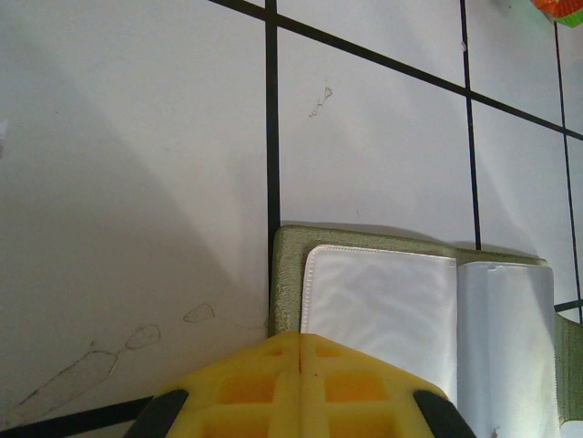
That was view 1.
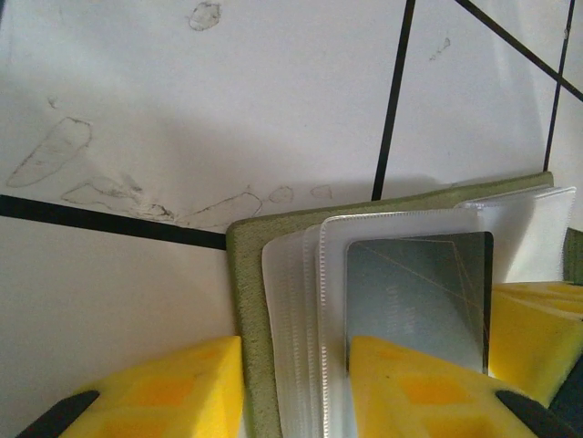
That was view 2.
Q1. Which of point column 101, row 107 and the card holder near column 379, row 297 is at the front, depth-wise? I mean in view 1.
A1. Point column 101, row 107.

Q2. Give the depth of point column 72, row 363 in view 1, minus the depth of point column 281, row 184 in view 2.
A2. -26 millimetres.

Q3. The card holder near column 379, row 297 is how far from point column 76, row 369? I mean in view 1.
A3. 82 millimetres.

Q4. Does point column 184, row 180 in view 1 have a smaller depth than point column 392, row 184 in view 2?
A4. Yes.

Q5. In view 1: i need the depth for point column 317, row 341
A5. 85 millimetres.

